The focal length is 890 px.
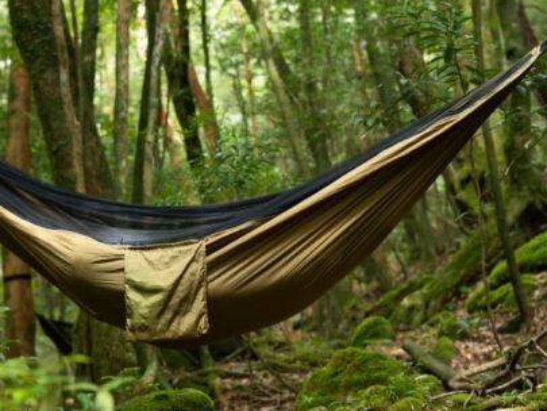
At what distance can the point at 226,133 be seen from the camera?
15.6ft

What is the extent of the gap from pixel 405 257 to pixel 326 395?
636cm

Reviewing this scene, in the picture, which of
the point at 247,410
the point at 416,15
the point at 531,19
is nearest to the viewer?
the point at 416,15

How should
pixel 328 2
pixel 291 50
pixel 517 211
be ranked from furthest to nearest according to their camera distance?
pixel 291 50 → pixel 328 2 → pixel 517 211

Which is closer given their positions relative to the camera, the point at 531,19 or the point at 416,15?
the point at 416,15

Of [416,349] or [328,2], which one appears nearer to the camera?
[416,349]

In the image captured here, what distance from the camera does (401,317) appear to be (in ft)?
19.0

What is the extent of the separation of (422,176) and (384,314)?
3797 millimetres

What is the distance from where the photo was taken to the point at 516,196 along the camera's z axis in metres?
5.31

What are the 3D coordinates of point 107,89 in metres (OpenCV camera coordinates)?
(-2.58, -1.79, 13.76)

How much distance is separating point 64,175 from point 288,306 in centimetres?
152

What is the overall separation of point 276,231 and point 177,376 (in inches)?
98.7

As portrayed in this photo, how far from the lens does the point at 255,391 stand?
14.9ft

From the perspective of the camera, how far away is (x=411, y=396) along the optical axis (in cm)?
303

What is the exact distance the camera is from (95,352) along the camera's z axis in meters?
3.97

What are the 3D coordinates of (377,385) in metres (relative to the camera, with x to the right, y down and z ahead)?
(0.39, 0.67, 3.32)

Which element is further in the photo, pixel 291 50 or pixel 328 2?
pixel 291 50

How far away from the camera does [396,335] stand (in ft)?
17.8

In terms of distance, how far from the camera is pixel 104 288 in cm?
268

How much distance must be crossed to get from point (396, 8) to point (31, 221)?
2.19 meters

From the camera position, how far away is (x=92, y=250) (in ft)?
8.67

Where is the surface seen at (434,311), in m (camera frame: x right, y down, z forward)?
(0.99, 0.66, 5.49)

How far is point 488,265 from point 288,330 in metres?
1.80
